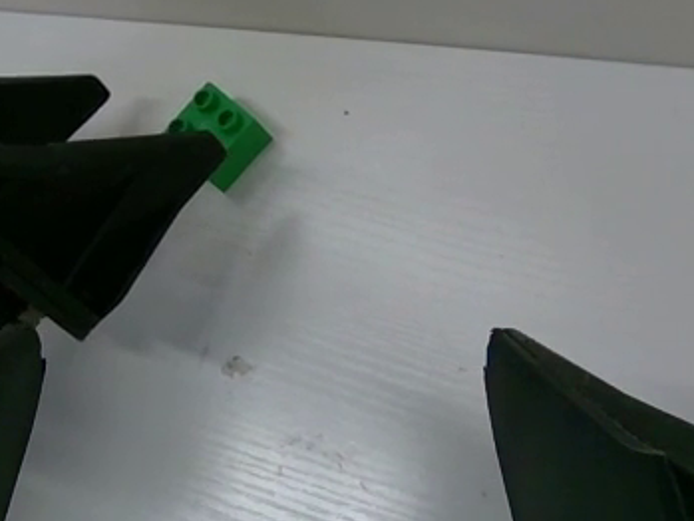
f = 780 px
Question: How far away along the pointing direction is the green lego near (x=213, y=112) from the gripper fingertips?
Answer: 17.0 cm ahead.

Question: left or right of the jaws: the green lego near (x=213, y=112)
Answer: Left, that's it.

